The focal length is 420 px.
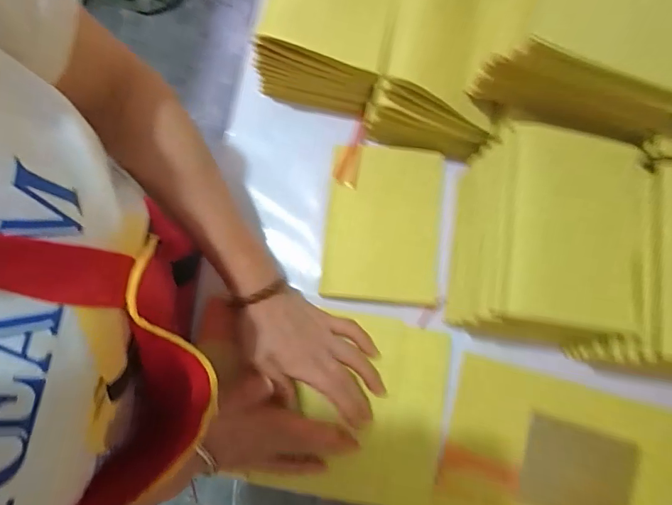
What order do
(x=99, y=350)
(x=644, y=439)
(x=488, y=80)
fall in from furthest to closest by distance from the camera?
(x=644, y=439) > (x=488, y=80) > (x=99, y=350)

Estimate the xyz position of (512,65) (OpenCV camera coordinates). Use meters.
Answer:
(0.136, -0.144, 0.323)

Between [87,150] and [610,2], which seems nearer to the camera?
[87,150]

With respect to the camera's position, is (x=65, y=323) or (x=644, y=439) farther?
(x=644, y=439)

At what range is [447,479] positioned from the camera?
392mm

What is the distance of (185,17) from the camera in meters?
1.52

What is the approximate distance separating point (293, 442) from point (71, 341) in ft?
0.72

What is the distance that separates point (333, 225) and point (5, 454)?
314 mm

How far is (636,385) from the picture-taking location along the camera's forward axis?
41.4cm

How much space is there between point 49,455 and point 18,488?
14 mm

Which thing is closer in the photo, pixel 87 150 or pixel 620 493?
pixel 87 150

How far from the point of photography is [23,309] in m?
0.16

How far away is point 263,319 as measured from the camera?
1.139ft

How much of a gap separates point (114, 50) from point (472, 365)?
0.40m

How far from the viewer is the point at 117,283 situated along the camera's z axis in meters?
0.19

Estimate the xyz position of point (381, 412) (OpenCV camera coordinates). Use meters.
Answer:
(0.041, 0.145, 0.380)

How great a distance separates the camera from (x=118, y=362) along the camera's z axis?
204 millimetres

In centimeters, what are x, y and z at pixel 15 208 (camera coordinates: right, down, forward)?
(-12.0, -1.6, 15.7)

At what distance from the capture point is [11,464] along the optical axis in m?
0.16

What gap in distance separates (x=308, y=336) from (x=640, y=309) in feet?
0.95

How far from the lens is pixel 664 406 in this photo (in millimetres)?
406

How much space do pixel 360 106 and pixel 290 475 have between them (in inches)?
14.30

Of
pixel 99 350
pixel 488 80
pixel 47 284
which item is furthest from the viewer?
pixel 488 80
